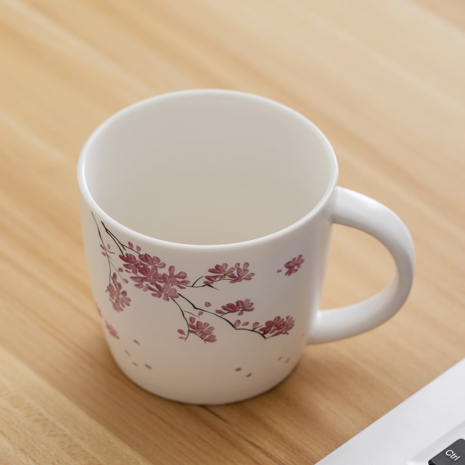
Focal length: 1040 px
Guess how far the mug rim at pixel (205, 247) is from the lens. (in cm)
32.5 cm
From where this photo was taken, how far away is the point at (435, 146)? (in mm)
480 mm
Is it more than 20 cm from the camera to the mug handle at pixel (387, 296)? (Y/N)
Y
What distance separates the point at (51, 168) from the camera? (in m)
0.460 m
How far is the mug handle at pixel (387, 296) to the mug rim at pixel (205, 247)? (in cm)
7.9 cm
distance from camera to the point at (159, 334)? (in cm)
35.0 cm
